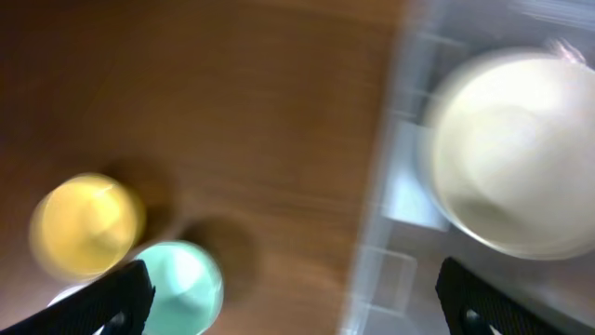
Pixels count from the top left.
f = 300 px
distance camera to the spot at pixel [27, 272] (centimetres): 41.9
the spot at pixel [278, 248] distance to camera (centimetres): 39.5
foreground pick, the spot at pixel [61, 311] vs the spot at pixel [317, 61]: spot at pixel [61, 311]
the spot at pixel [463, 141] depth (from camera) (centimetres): 35.8
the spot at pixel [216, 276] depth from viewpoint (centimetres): 39.9
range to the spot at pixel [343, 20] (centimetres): 39.7
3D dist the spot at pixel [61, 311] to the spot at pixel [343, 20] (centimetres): 41.8
